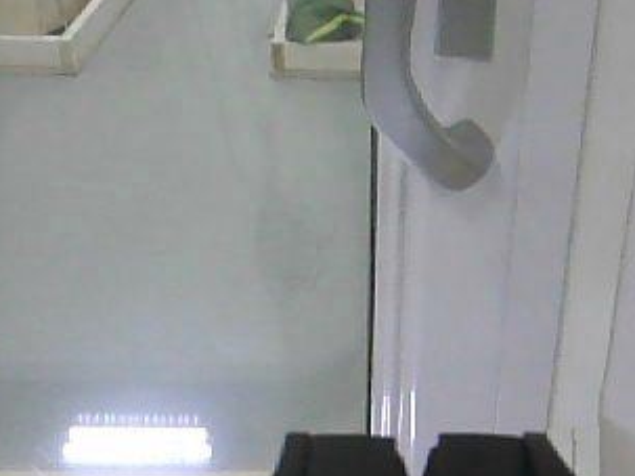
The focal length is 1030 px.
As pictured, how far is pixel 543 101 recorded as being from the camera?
1.679 ft

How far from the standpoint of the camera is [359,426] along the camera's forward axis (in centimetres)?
72.2

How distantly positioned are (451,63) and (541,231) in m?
0.107

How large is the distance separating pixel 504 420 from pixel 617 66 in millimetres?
222

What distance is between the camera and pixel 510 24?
1.621 ft

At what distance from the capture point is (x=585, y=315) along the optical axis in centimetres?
57.2

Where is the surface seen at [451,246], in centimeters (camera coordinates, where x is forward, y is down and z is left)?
(56.2, 0.4, -7.3)

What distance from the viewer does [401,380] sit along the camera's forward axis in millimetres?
610

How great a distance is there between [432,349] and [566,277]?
0.086m

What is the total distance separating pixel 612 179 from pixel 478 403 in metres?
0.160

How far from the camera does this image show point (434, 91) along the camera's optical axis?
515 mm

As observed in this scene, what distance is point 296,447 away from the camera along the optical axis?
0.359 ft

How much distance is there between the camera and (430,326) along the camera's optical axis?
1.902 ft

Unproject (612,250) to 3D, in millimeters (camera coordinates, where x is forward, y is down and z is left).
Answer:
(553, 7, -160)

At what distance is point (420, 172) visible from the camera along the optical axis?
512 mm

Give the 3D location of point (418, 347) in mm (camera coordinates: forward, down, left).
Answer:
(587, 62, -57)
